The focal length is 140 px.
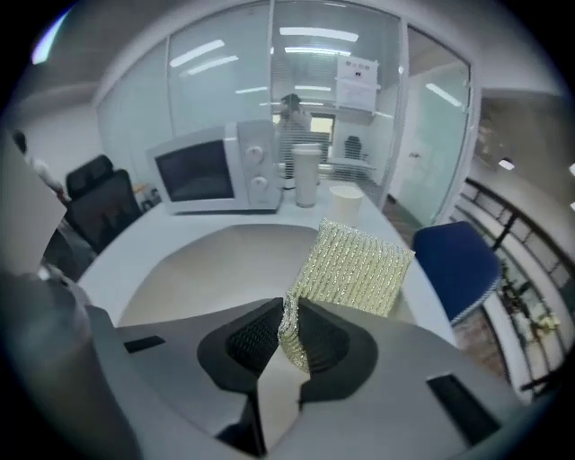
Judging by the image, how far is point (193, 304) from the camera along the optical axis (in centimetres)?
16.2

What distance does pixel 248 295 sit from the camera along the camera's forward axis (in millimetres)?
199

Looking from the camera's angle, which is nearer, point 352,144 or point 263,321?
point 263,321

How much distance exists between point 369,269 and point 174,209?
0.60 meters

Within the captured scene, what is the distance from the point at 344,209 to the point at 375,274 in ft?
0.76

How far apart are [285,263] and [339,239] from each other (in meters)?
0.12

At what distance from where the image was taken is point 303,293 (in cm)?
11.2

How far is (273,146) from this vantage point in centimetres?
30.1

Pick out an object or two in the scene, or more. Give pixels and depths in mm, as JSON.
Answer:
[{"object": "glittery yellow-green scrubber", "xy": [355, 268], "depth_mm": 108}]

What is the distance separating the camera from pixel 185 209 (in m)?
0.42

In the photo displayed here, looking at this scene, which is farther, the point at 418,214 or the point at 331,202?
the point at 418,214

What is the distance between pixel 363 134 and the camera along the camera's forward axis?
93.4 cm

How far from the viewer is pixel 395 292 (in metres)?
0.10

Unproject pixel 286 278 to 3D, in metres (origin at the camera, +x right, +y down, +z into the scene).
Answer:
(-0.008, 0.074, 0.208)

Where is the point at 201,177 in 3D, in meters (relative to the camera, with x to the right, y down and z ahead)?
(-0.268, -0.163, 0.352)

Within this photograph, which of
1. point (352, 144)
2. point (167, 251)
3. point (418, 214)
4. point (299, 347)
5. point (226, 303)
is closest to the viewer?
point (299, 347)

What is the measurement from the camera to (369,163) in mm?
1084

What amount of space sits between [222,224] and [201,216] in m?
0.11
